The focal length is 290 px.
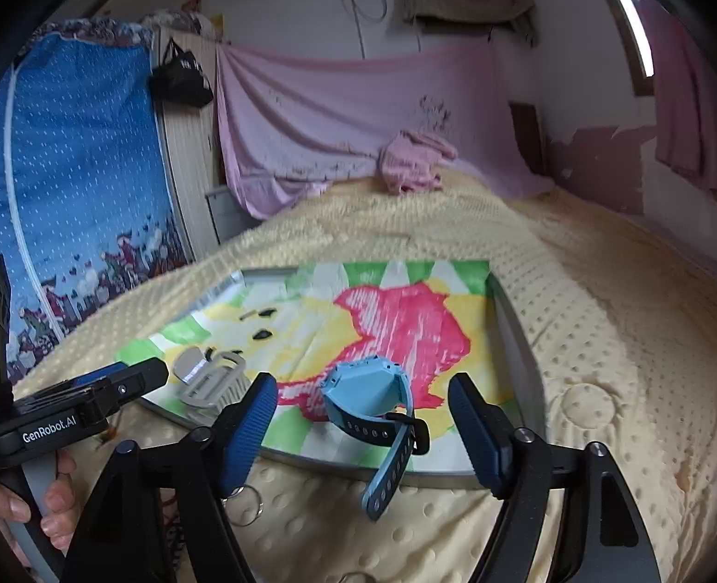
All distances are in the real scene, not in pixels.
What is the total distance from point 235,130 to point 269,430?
1.594 metres

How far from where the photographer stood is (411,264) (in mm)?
335

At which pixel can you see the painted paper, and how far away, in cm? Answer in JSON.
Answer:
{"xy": [404, 324], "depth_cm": 28.5}

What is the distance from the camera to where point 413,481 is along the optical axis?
12.4 centimetres

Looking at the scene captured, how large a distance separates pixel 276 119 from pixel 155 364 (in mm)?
1583

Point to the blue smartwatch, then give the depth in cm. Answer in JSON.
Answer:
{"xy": [365, 398], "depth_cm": 16.8}

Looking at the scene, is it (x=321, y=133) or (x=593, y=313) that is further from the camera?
(x=321, y=133)

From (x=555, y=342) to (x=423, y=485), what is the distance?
0.628ft

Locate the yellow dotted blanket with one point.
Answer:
[612, 361]

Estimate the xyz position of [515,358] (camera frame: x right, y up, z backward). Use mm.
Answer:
(127, -53, -199)

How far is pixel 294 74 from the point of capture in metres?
1.294

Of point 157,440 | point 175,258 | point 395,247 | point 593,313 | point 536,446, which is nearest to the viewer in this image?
point 536,446

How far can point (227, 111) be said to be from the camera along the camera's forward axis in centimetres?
126.4

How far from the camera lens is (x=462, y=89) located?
123.7 cm

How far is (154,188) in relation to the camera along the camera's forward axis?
2.935 ft

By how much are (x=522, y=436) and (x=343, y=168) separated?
1319mm

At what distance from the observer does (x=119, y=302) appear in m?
0.375

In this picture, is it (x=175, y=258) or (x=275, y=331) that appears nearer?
(x=275, y=331)

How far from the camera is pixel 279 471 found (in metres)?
0.147

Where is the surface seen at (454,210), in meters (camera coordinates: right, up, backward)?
(0.253, 0.215, -0.702)
